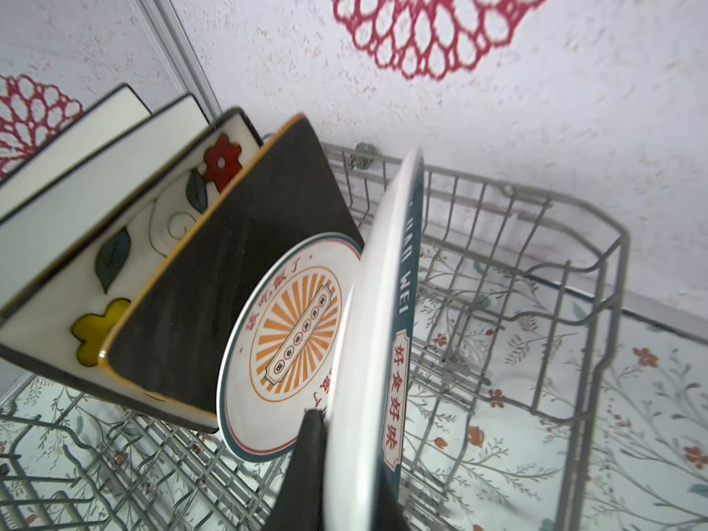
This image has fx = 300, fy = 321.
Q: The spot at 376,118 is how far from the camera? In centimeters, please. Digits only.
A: 37.0
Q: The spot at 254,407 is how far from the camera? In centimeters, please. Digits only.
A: 21.2
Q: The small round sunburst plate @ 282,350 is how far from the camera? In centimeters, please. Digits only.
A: 23.1
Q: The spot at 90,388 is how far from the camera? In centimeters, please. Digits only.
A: 19.0
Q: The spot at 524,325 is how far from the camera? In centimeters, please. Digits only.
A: 33.4
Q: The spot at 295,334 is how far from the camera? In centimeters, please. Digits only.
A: 24.0
